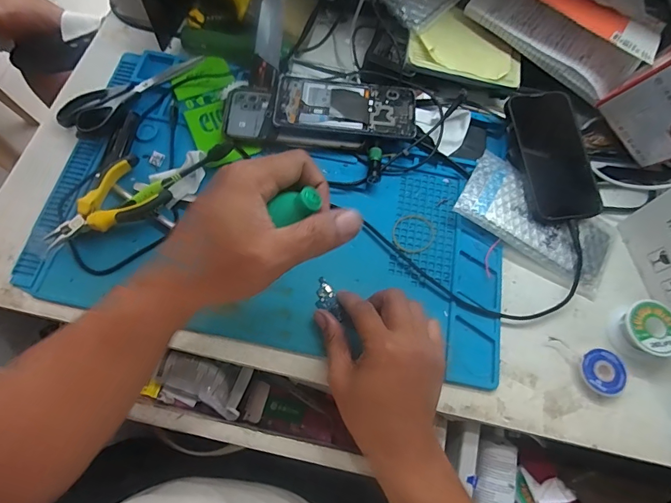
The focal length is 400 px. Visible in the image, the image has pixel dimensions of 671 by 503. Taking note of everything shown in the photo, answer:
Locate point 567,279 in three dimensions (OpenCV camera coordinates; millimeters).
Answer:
(237, 29, 415)

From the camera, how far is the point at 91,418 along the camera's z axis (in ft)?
0.940

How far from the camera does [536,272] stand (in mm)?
425

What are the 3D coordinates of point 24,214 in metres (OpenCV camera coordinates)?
(-0.323, -0.039, 0.407)

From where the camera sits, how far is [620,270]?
16.88 inches

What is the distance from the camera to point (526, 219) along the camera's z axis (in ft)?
1.404

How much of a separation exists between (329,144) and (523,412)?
13.10 inches

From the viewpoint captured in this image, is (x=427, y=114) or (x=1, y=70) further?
(x=1, y=70)

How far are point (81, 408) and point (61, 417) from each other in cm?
1.4

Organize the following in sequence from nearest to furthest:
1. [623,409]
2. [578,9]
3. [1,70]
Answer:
[623,409] → [578,9] → [1,70]

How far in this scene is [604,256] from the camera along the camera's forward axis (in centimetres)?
42.9

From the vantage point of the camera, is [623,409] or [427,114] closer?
[623,409]

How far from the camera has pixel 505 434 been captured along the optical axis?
41.2cm

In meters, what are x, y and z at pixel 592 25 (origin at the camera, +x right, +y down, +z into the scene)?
(0.289, -0.255, 0.464)

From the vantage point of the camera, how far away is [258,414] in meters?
0.450

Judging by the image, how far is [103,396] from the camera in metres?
0.284

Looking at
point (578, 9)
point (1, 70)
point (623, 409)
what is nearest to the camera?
point (623, 409)

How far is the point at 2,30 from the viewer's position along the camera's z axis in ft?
2.481

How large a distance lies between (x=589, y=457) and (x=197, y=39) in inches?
24.66

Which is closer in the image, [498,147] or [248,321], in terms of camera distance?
[248,321]

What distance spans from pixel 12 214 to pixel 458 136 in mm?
491

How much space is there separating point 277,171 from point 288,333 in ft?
0.584

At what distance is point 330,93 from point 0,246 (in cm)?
37.7
